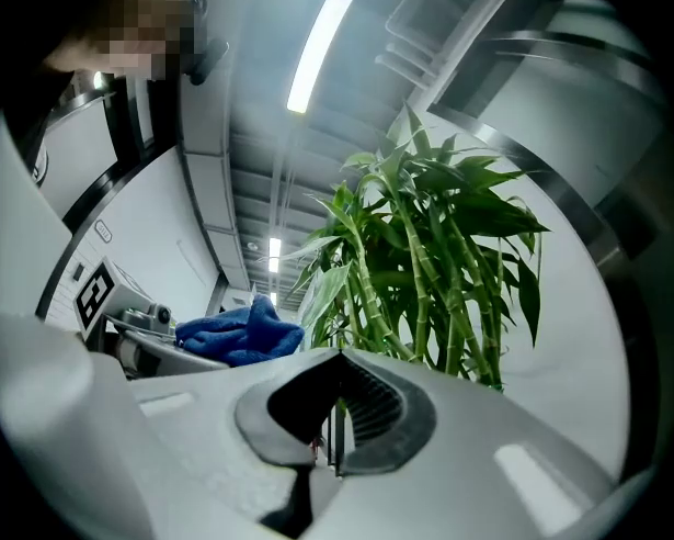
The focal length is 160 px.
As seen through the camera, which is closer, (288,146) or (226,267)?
(288,146)

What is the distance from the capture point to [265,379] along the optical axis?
63 millimetres

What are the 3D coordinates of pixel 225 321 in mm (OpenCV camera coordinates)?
(-96, 44, 124)

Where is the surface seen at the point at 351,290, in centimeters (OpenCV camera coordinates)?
(3.3, 4.8, 38.5)

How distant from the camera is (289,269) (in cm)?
407.5

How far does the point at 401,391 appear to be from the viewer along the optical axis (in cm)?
5.7

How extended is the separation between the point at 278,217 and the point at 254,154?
1.090m

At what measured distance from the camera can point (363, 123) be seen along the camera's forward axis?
4.933 feet

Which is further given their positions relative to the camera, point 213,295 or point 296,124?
point 213,295

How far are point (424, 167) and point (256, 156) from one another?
2.392 m

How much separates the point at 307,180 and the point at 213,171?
1254 millimetres

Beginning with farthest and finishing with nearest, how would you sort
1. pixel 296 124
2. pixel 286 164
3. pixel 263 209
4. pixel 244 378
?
pixel 263 209 > pixel 286 164 > pixel 296 124 > pixel 244 378

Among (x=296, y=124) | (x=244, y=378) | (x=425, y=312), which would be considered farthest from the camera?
(x=296, y=124)

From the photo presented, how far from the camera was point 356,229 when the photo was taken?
35.7 centimetres

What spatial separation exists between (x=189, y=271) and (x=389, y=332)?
3827 mm

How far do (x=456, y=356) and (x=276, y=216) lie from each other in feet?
9.597

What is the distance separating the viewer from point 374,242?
16.57 inches

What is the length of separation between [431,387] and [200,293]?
446.8 cm

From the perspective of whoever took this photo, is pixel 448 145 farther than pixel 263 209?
No

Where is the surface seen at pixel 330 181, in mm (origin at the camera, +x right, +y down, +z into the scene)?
(-99, -1256, 2180)

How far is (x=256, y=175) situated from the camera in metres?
2.043

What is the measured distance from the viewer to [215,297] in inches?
151.66

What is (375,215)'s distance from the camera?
0.347 m
